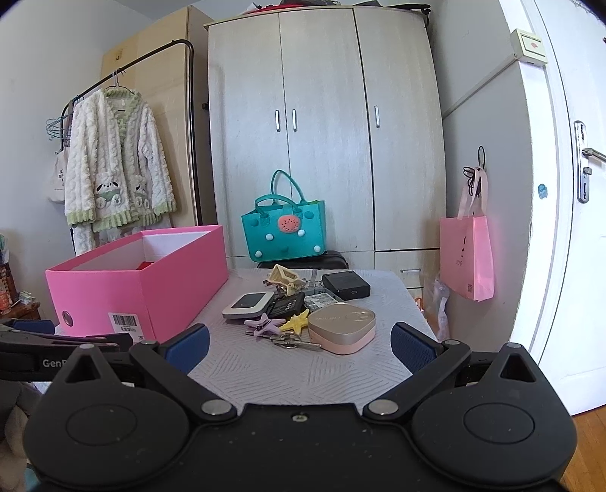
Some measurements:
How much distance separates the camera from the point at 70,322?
31.2 cm.
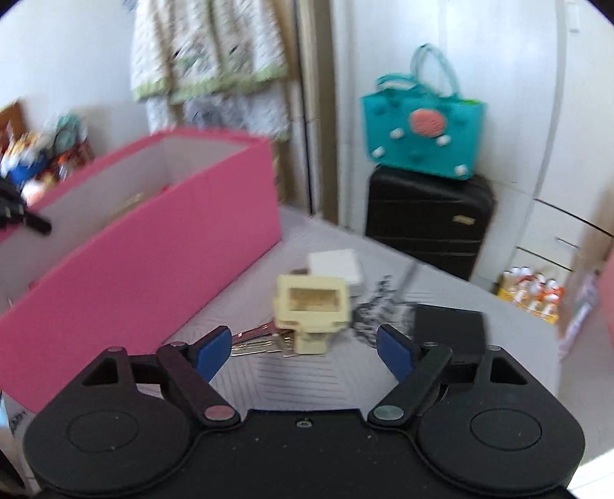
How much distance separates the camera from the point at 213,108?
134.6 cm.
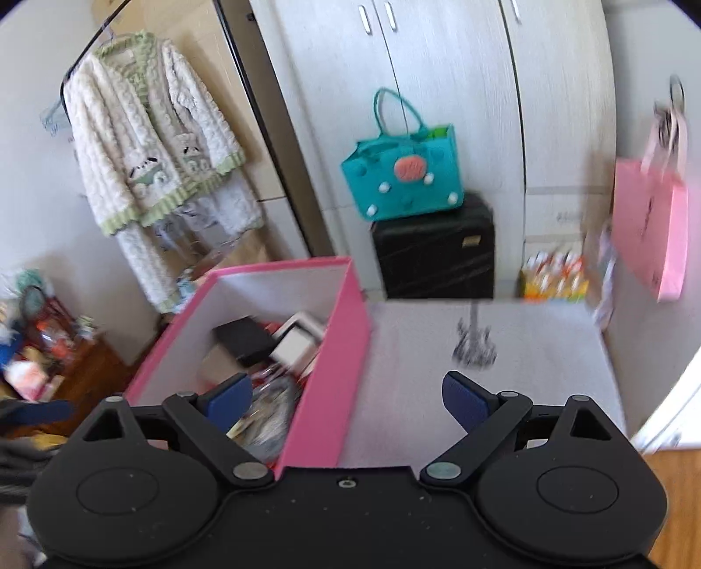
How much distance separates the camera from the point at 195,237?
156.4 cm.
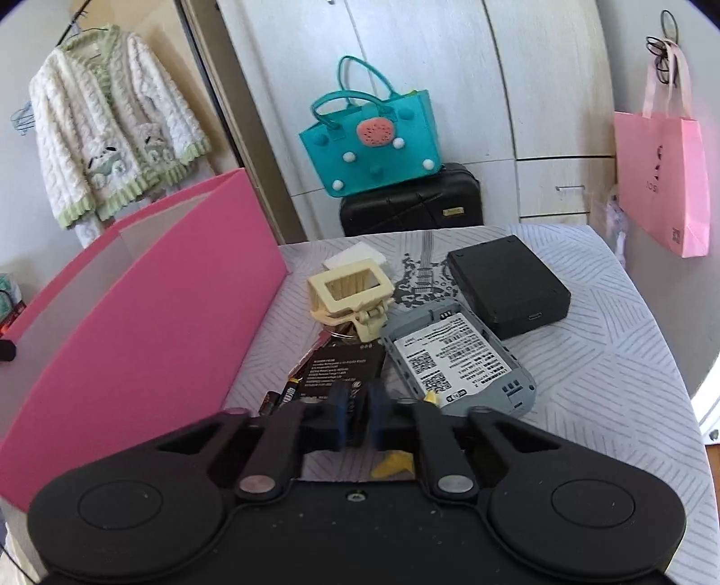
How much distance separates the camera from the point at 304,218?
109.5 cm.
